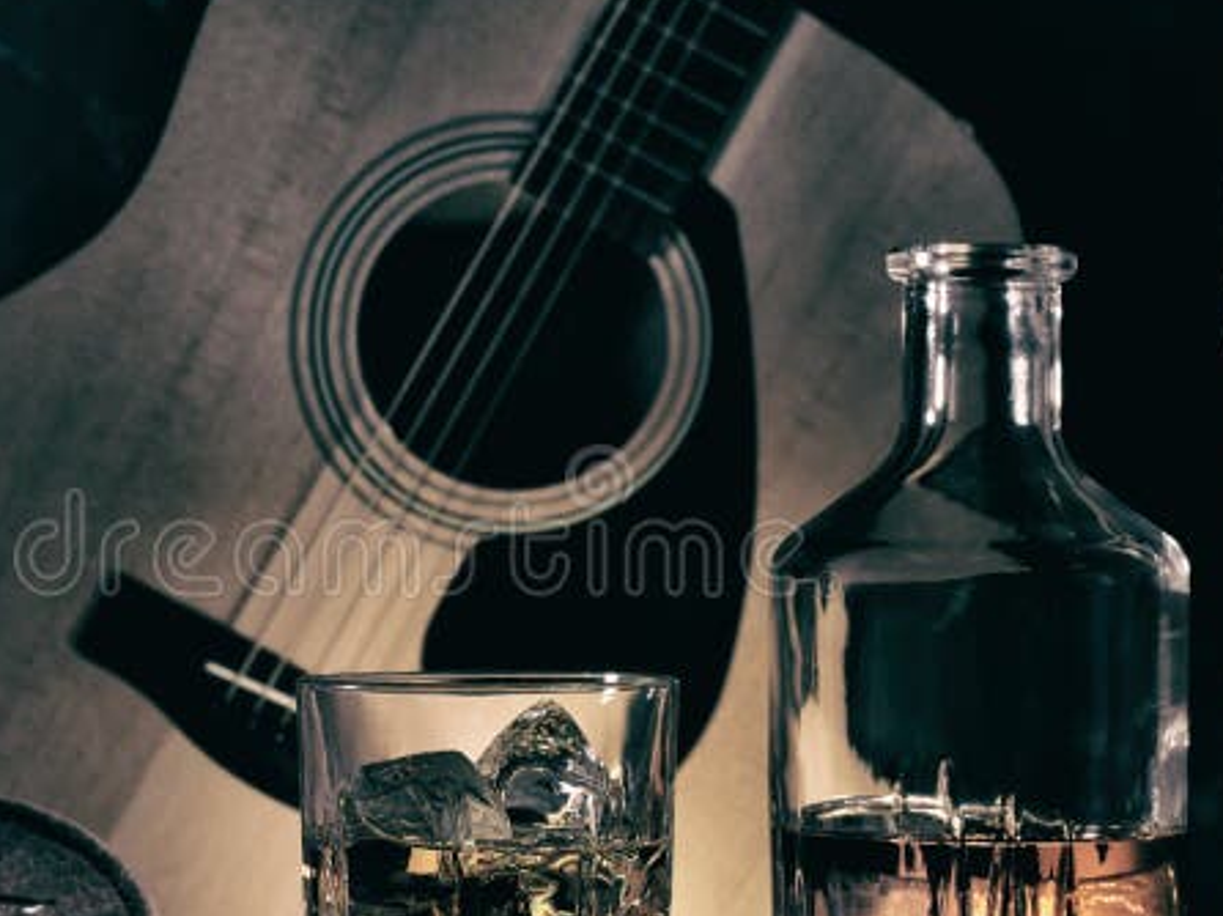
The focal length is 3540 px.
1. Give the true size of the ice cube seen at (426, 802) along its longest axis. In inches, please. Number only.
1.5
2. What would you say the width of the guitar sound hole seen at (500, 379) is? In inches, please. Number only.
3.7
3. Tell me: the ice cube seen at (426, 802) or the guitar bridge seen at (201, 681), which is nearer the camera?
ice cube
